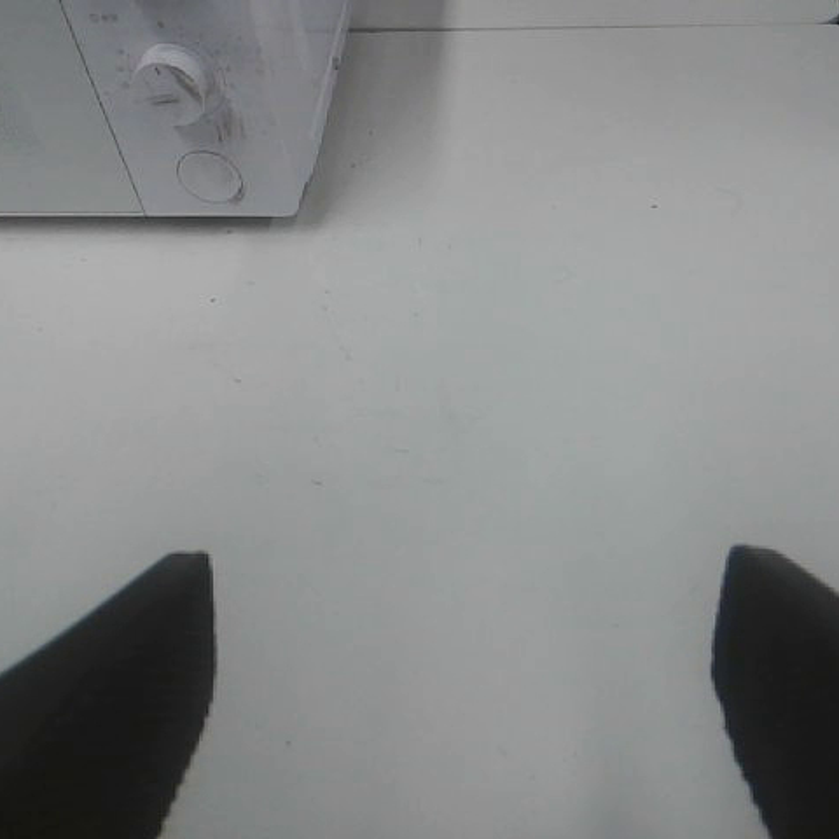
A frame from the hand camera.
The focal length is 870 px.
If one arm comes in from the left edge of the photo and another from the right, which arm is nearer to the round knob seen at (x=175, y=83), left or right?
left
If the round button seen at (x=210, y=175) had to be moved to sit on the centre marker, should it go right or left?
right
